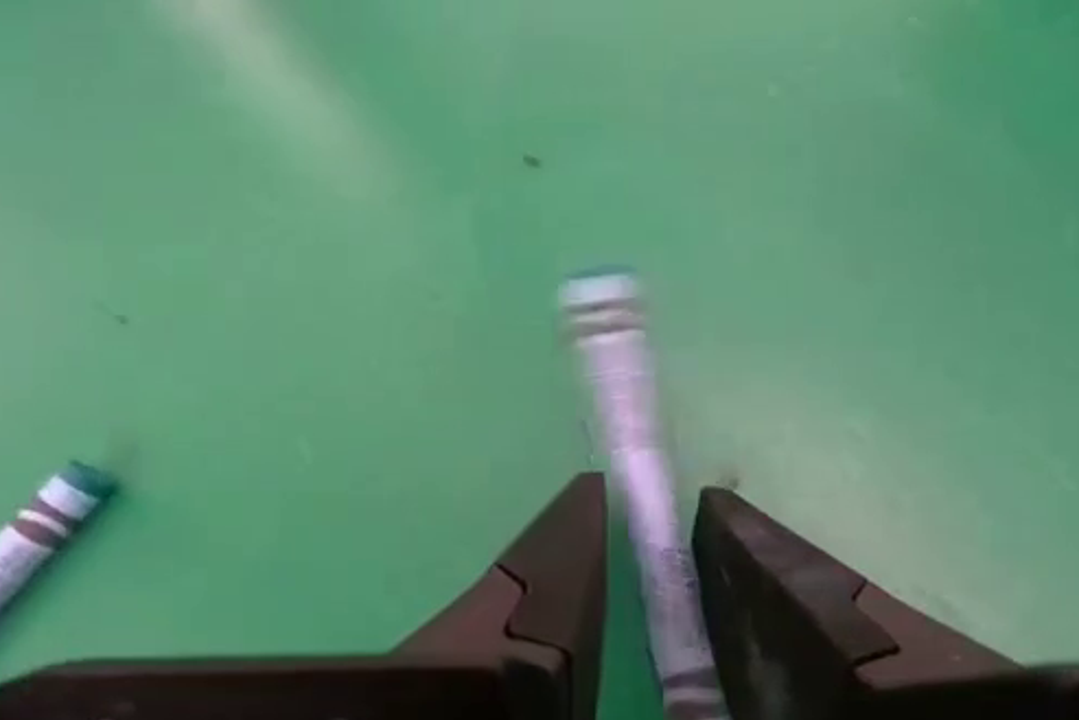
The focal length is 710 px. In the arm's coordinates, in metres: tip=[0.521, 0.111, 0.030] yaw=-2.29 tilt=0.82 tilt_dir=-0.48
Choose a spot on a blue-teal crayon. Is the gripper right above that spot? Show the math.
Blue-teal crayon: pixel (627, 416)
Spot straight below the gripper: (671, 517)
Error right in the image ≈ -0.007 m
Error up in the image ≈ 0.017 m
Image right, in the arm's axes = (cos(yaw), sin(yaw)) = (cos(-2.29), sin(-2.29)) = (-0.659, -0.752)
Image up, in the arm's axes = (-sin(yaw), cos(yaw)) = (0.752, -0.659)
Move = error right * image right + error up * image up = -0.007 * (-0.659, -0.752) + 0.017 * (0.752, -0.659) = (0.017, -0.006) m
New position = tip + move = (0.521, 0.111) + (0.017, -0.006) = (0.538, 0.105) m
Length of the move = sqrt(0.017^2 + (-0.006)^2) = 0.018 m
Lined up (within 0.02 m)? 0.018 < 0.02, so yes
